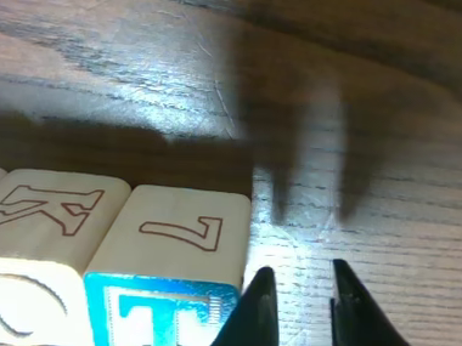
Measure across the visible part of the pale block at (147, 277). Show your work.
True size ≈ 3.0 cm
Endpoints: (88, 272), (239, 287)
Apparent size = √((239 − 88)² + (287 − 272)²) = 152 px
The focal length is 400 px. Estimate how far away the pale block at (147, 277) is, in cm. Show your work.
Depth = focal length × true size ÷ apparent size = 400 × 3.0 ÷ 152 = 7.9 cm
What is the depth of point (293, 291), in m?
0.12
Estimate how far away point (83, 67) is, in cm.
8.6
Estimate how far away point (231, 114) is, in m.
0.09
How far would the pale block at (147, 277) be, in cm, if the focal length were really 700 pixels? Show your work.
Depth = focal length × true size ÷ apparent size = 700 × 3.0 ÷ 152 = 13.8 cm
